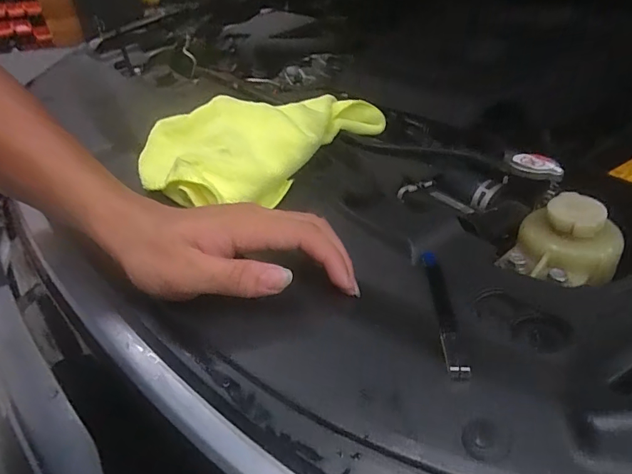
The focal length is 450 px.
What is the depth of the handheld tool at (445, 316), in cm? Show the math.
Edge pixels: (424, 253), (462, 380)
True size across the line of sight ≈ 8.4 cm
Size in the image = √((462 - 424)² + (380 - 253)²) = 133 px
Depth = focal length · true size / size in the image = 450 · 8.4 / 133 = 28.4 cm
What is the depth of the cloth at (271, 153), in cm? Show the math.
Edge pixels: (149, 131), (382, 131)
True size across the line of sight ≈ 24.7 cm
Size in the image = 382 - 149 = 233 px
Depth = focal length · true size / size in the image = 450 · 24.7 / 233 = 47.7 cm
